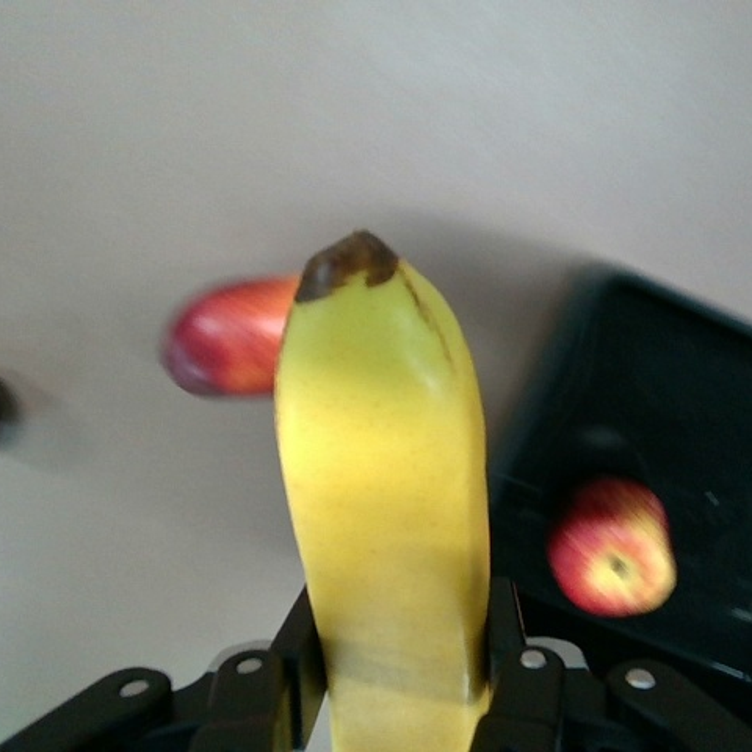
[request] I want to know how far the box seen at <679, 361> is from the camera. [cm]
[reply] 34.6
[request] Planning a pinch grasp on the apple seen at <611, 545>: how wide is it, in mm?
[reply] 65
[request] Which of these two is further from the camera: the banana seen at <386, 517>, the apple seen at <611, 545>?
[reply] apple
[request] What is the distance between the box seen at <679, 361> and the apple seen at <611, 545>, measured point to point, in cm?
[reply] 11.2
